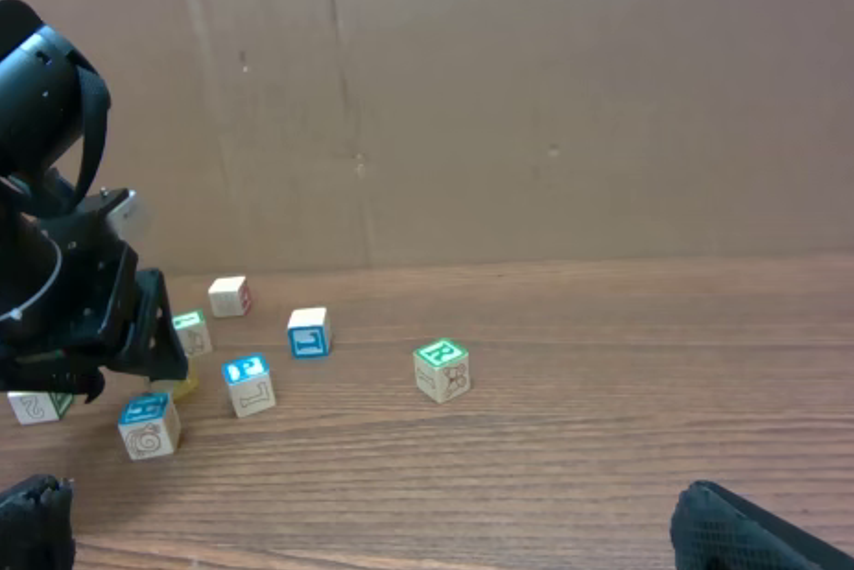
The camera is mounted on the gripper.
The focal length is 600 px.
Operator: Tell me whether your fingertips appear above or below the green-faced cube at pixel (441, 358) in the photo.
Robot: The fingertips appear below the green-faced cube at pixel (441, 358) in the photo.
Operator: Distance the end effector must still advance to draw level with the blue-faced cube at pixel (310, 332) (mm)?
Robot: About 358 millimeters, forward only.
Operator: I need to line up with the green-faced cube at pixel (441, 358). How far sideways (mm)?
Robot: Estimate: 34 millimeters right.
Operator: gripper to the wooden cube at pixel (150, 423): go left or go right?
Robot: Hmm, left.
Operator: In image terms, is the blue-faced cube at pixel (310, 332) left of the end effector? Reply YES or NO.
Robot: YES
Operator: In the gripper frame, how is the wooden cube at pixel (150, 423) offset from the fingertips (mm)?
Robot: It's 159 millimeters left, 171 millimeters down and 248 millimeters forward.
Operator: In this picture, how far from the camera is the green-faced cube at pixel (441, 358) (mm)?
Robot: Close to 417 millimeters.
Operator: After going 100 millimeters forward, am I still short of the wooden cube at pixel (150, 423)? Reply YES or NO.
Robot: YES
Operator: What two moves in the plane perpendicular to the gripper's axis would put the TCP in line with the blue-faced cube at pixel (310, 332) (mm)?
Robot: It's 67 millimeters left and 163 millimeters down.
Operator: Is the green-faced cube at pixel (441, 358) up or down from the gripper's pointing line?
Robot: It's down.
